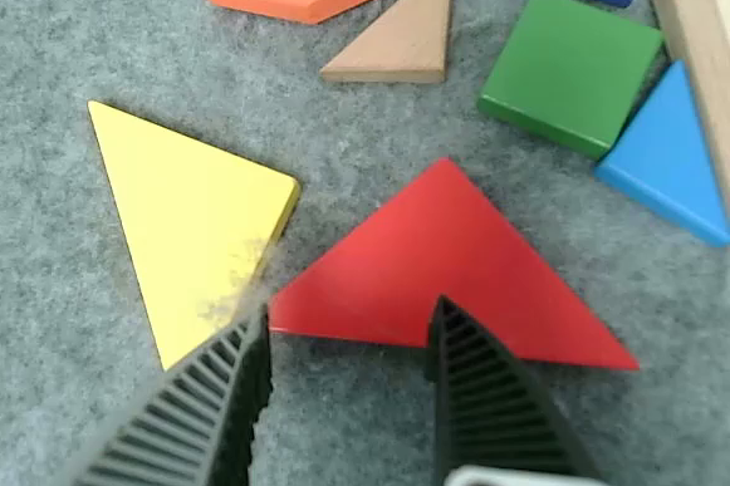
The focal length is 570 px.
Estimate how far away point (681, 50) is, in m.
0.14
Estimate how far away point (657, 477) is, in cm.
12.7
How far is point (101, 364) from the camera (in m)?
0.14
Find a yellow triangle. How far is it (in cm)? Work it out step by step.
Location: (191, 221)
Endpoints: (124, 236), (298, 186)
Apparent span = √((298 − 124)² + (236 − 186)²) = 181 px
Actual span ≈ 4.4 cm
Distance = focal length × actual span / apparent span = 570 × 4.4 / 181 = 13.9 cm
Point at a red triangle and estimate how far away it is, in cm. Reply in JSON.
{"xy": [445, 268], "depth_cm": 13.1}
